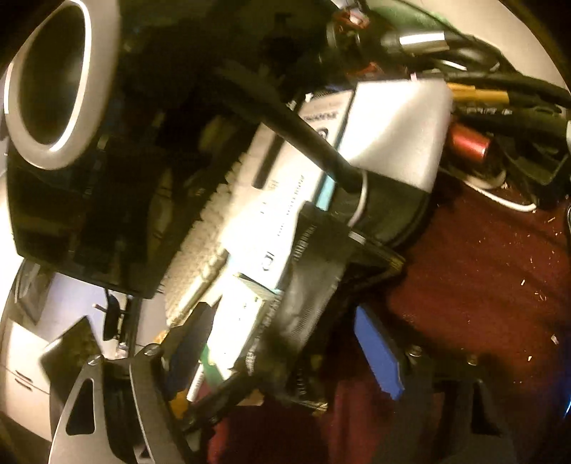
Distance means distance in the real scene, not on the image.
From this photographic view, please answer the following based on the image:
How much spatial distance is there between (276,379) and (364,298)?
0.249 ft

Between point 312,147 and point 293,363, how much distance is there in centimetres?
12.5

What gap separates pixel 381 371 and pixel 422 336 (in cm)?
4.2

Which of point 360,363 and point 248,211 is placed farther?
point 248,211

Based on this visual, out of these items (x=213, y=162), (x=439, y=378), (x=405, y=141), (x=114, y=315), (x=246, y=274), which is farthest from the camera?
(x=114, y=315)

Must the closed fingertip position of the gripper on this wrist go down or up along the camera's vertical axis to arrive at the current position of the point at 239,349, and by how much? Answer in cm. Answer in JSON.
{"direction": "down", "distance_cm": 3.8}

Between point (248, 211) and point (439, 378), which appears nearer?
point (439, 378)

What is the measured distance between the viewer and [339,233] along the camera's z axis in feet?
0.40

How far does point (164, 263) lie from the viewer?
42.3 centimetres

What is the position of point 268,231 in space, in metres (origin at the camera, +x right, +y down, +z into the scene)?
(-0.013, -0.014, 0.200)

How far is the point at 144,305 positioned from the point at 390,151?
1.34 m

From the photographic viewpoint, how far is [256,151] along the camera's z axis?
0.25 meters

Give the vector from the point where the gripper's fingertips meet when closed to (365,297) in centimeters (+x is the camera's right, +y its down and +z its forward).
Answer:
(5.3, -0.4, 0.4)

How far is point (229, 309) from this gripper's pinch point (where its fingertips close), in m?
0.07

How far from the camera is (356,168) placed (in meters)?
0.14

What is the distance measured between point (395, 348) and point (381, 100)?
0.458 ft

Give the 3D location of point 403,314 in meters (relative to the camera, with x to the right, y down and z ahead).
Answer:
(0.070, 0.039, 0.108)

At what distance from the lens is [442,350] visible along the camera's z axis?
3.22 inches

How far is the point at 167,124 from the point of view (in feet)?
0.78

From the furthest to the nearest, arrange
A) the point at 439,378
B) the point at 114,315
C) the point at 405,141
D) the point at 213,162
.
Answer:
the point at 114,315 > the point at 213,162 > the point at 405,141 > the point at 439,378

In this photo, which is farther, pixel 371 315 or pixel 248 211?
pixel 248 211

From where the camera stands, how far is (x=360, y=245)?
0.383 ft

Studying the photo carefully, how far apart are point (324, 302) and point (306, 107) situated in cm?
20.2

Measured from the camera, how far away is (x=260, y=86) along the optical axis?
8.6 cm

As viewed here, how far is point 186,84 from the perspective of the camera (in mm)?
75

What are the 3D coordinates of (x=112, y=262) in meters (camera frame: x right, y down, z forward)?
(-0.372, 0.035, 0.375)

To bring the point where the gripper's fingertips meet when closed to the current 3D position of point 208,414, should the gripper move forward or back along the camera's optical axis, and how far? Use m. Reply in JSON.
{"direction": "back", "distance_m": 0.033}
